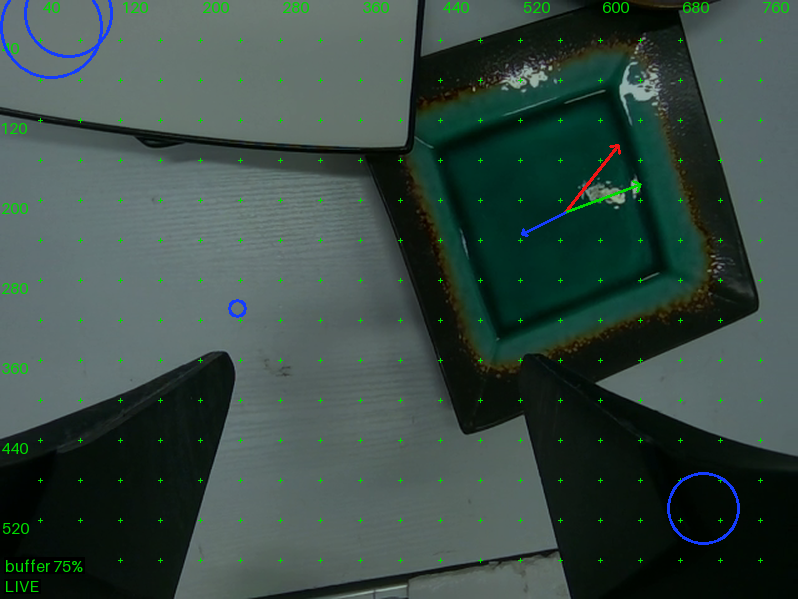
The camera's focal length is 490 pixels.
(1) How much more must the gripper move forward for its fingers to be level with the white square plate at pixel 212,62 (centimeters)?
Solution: 15.8 cm
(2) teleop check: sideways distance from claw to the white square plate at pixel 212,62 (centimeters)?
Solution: left 8.3 cm
